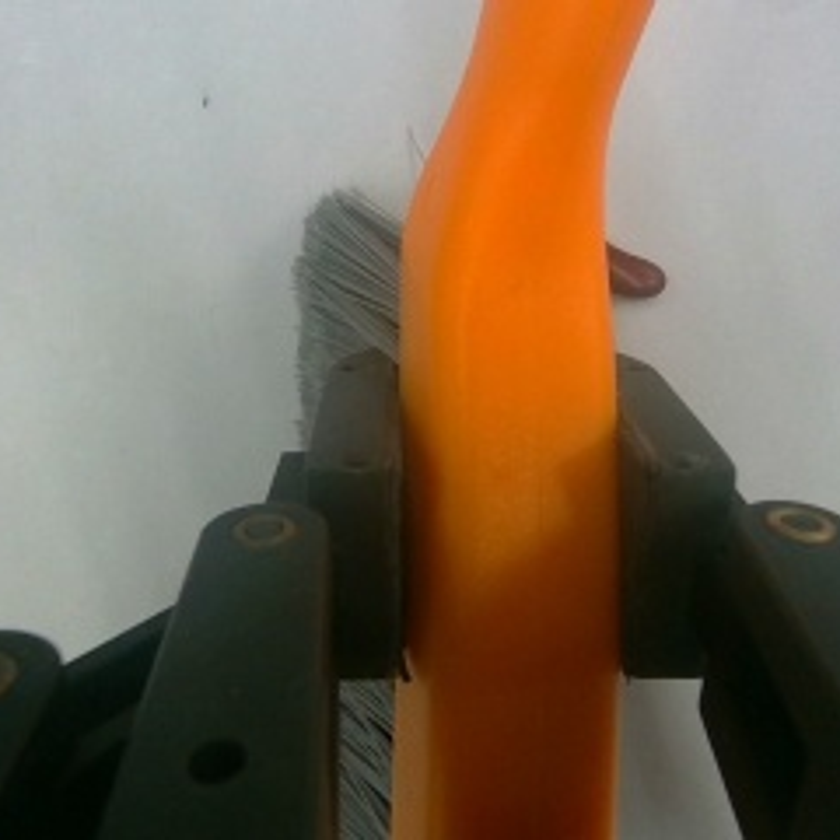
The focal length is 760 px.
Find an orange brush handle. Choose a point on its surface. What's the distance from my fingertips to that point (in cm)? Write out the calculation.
Where the fingertips would meet: pixel (489, 464), depth ~ 11.2 cm
Orange brush handle: pixel (505, 729), depth ~ 8.1 cm
Ahead = object depth - fingertip depth = 8.1 - 11.2 = -3.1 cm
Right of the fingertips ~ -0.1 cm
Down from the fingertips ~ 2.6 cm
Distance = sqrt(ahead**2 + right**2 + down**2) = sqrt((-3.1)**2 + (-0.1)**2 + 2.6**2) = 4.0 cm
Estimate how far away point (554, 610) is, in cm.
8.0
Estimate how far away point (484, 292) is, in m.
0.076
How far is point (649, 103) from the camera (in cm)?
13.5
